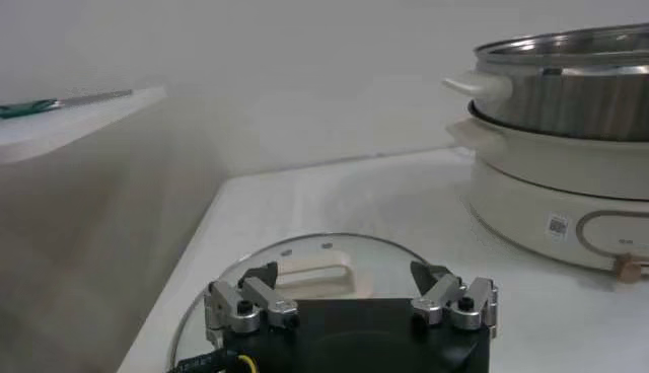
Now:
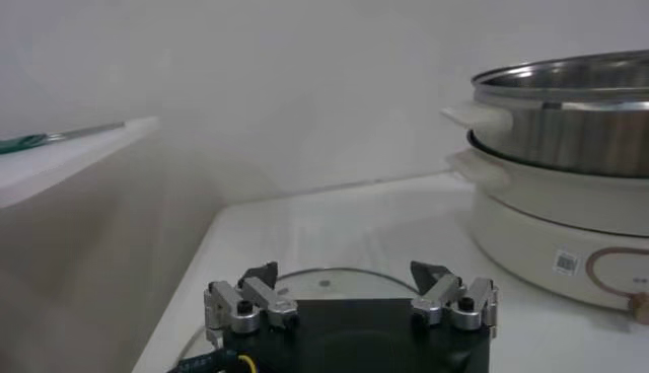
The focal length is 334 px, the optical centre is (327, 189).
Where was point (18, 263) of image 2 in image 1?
[28, 230]
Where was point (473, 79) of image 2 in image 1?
[476, 49]
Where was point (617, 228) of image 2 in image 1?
[607, 192]
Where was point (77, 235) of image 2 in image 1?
[84, 204]
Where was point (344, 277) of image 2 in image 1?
[345, 241]
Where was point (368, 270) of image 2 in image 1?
[369, 235]
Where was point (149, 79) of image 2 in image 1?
[154, 48]
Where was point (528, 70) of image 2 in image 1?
[532, 43]
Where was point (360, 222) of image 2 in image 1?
[361, 193]
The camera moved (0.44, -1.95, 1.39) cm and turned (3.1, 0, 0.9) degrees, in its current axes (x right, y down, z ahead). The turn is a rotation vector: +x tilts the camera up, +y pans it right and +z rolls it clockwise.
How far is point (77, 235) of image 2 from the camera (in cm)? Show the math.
Same point in image 1: (84, 204)
Lens distortion: small
Without the rotation = (84, 204) rotated by (-3.1, 0, -0.9) degrees = (83, 226)
Shift in y = 226 - 235 = -9 px, too small to triangulate
Depth ~ 71.3 cm
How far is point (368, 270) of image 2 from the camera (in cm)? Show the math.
Same point in image 1: (369, 235)
Lens distortion: small
Without the rotation = (369, 235) rotated by (-3.1, 0, -0.9) degrees = (370, 253)
Shift in y = 253 - 270 = -17 px
Pixels from centre = 253 - 189 = 64 px
Depth = (focal length * move down - pixels from centre * move ahead) / shift = (334 * (-1.95) - 64 * 1.39) / (-17) = (-651.3 - 88.96) / (-17) = -740.26 / (-17) = 43.5 cm
